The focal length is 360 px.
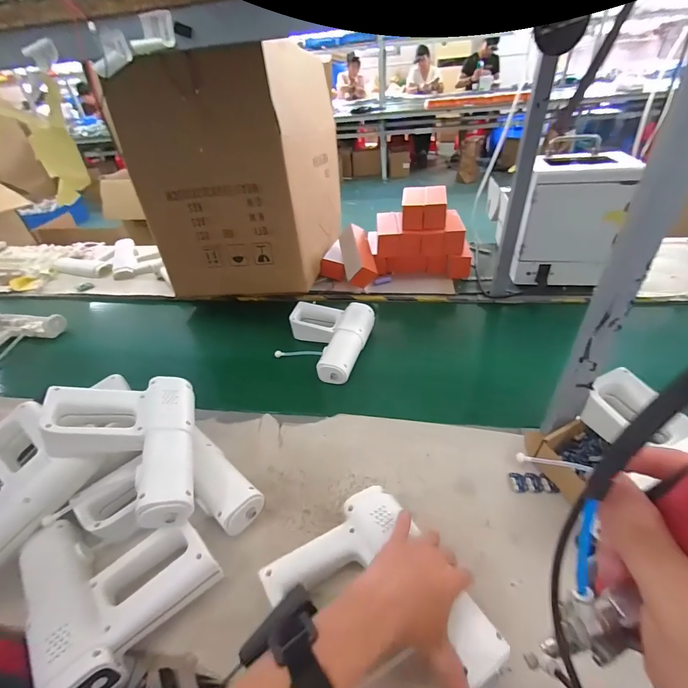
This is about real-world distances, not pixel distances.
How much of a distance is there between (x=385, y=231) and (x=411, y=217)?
3.05 inches

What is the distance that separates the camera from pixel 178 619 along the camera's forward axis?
42.3 centimetres

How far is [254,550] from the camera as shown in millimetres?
480

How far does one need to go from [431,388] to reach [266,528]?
869mm

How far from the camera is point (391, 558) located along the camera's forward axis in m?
0.350

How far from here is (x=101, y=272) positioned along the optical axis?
3.939 feet

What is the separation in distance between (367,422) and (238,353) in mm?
634

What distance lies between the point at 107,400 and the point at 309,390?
704 mm

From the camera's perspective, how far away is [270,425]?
626 millimetres

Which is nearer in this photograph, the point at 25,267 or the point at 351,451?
the point at 351,451

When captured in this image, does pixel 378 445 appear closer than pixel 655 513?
No

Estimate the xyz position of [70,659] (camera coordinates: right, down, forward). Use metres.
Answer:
(-0.271, 0.313, 0.360)

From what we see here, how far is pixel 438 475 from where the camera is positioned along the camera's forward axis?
0.533m

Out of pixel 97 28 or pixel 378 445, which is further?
pixel 378 445

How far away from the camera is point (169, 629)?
416 mm

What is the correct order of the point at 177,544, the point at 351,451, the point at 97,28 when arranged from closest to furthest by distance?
1. the point at 97,28
2. the point at 177,544
3. the point at 351,451

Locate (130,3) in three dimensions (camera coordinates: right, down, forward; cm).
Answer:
(-19.5, -31.1, 33.2)

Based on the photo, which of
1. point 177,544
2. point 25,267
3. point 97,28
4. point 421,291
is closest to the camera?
point 97,28

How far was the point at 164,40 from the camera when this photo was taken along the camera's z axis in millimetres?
339

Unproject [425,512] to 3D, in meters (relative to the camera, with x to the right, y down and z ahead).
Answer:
(0.113, 0.233, 0.505)

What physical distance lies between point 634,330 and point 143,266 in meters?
1.393

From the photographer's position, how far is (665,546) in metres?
0.143

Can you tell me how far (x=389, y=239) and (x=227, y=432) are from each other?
639 millimetres
